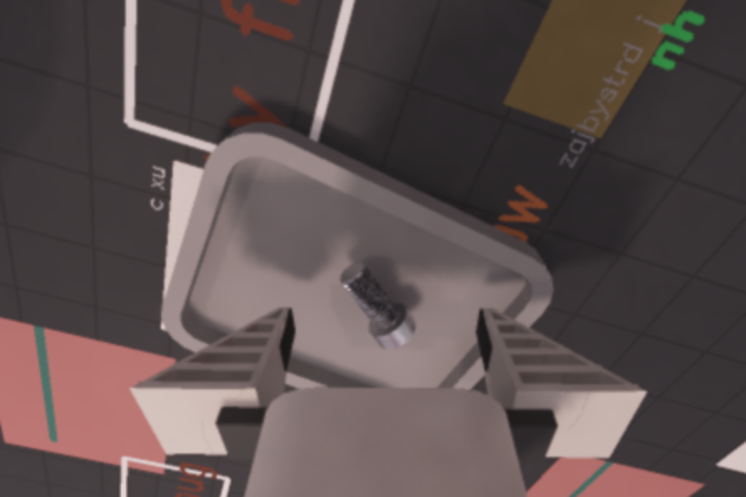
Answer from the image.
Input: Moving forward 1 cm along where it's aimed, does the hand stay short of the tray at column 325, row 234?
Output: Yes.
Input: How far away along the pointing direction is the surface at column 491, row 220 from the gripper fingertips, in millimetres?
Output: 23 mm.
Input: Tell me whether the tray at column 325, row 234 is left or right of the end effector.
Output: Left.
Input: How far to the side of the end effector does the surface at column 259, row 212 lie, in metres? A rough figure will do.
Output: 0.05 m to the left.
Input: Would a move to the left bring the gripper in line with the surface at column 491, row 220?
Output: No.
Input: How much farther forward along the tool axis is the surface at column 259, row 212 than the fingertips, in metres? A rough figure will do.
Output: 0.02 m.
